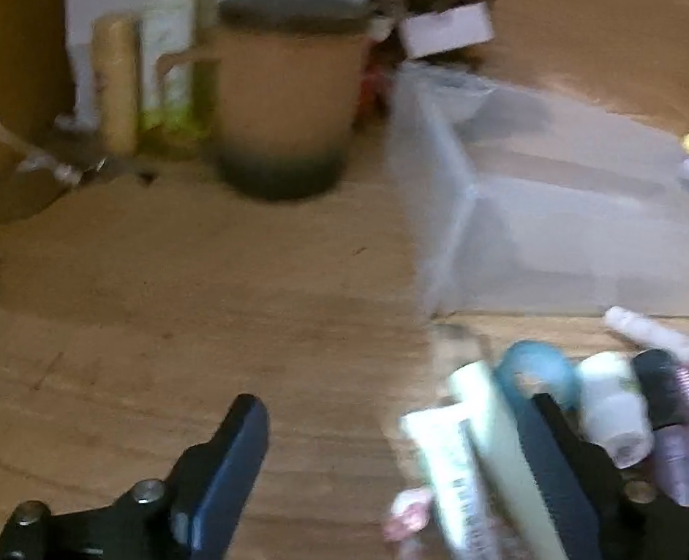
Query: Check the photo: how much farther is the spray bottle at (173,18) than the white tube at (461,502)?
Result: Approx. 3.6 inches.
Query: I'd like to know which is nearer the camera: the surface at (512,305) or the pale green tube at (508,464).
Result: The pale green tube at (508,464).
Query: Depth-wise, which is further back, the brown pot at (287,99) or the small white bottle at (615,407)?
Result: The brown pot.
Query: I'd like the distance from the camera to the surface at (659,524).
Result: Approx. 2.1 inches.
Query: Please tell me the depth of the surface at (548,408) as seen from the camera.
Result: Approx. 3.7 inches.
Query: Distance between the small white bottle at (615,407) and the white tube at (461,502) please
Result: Approx. 3.0 inches.
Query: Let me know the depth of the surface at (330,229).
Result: Approx. 10.3 inches.
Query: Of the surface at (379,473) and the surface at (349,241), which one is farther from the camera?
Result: The surface at (349,241).
